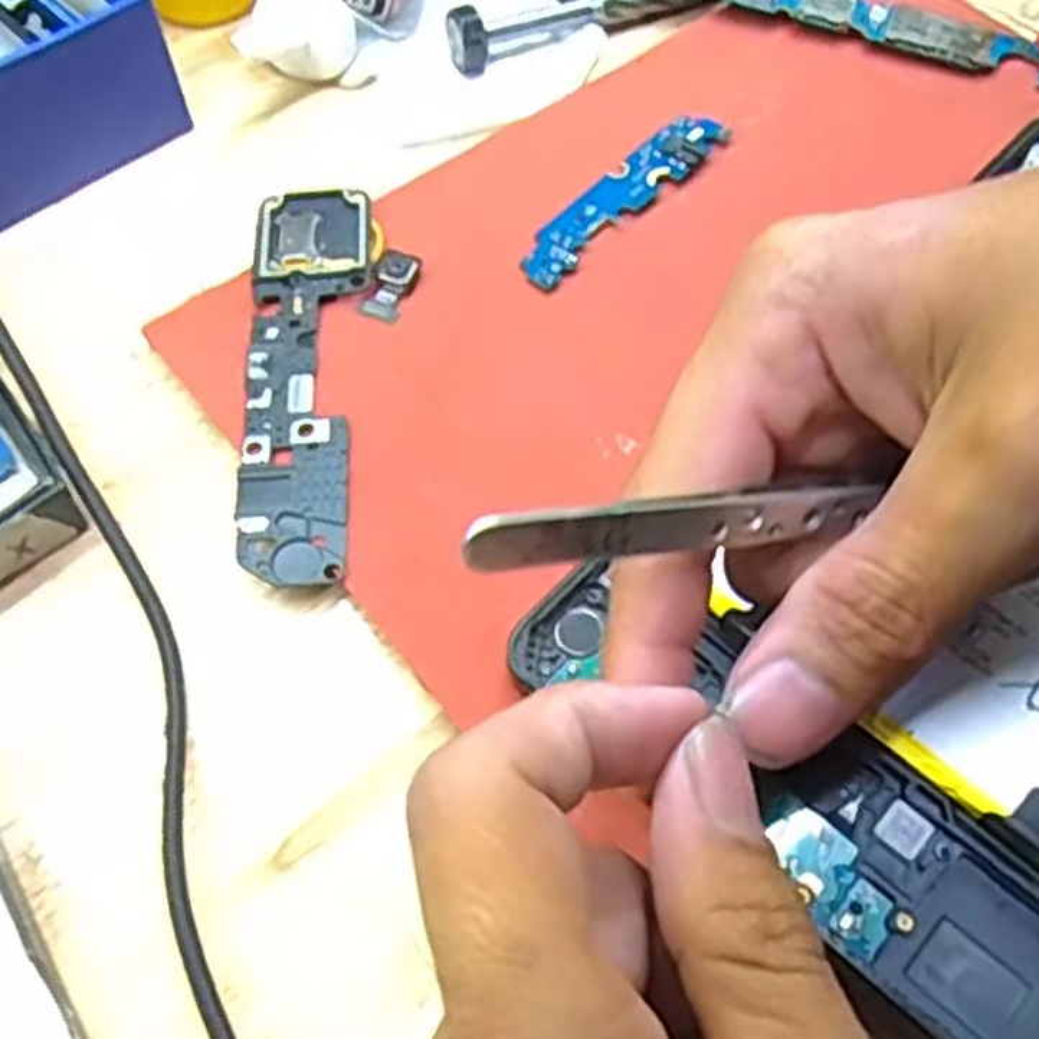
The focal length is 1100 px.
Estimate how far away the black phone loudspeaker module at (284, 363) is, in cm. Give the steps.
Edges: (319, 191), (282, 588)
Physical size ≈ 9.2 cm
Size in pixels = √((319 - 282)² + (588 - 191)²) = 399 px
Distance from the camera = focal length · physical size / size in pixels = 1100 · 9.2 / 399 = 25.4 cm
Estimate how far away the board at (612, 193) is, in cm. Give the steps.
Edges: (525, 276), (715, 121)
Physical size ≈ 6.3 cm
Size in pixels = √((715 - 525)² + (276 - 121)²) = 245 px
Distance from the camera = focal length · physical size / size in pixels = 1100 · 6.3 / 245 = 28.3 cm
